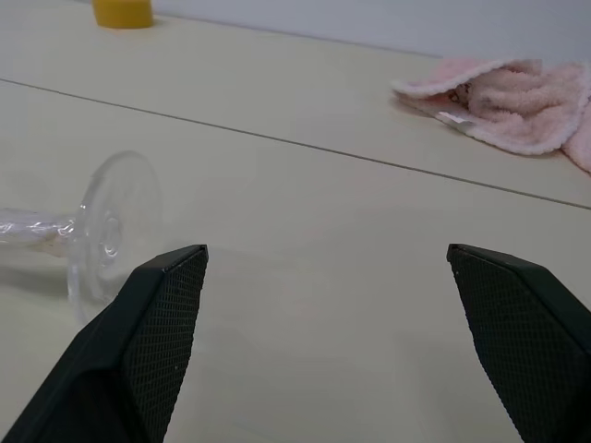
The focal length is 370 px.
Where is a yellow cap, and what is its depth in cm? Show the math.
Location: (122, 14)
Endpoints: (94, 14), (151, 14)
Span in pixels = 151 − 94 = 57 px
Physical span ≈ 8.0 cm
Depth = focal length × physical span / span in pixels = 370 × 8.0 / 57 = 51.9 cm
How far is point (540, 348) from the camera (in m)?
0.07
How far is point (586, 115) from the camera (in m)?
0.34
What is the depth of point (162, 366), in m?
0.07
